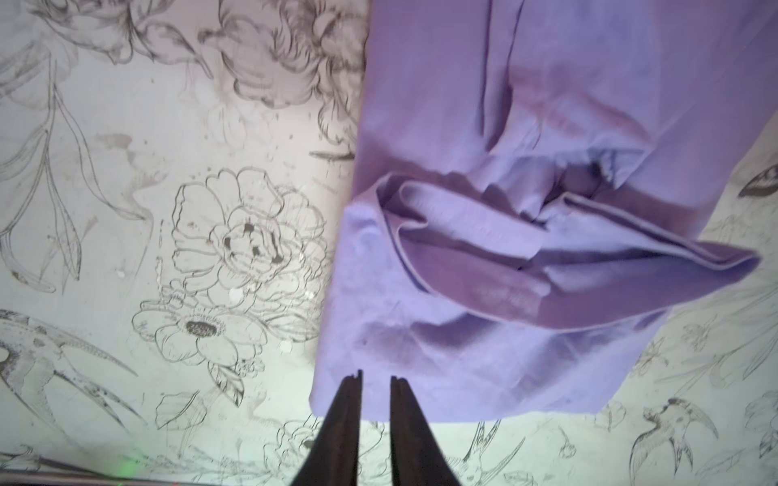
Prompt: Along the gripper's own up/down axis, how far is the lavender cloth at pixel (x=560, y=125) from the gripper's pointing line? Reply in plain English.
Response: I'd say 7.2 cm up.

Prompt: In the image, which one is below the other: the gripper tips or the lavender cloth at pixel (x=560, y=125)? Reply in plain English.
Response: The gripper tips appear below the lavender cloth at pixel (x=560, y=125) in the image.

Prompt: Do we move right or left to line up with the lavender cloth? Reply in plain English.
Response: Right, judging by the image.

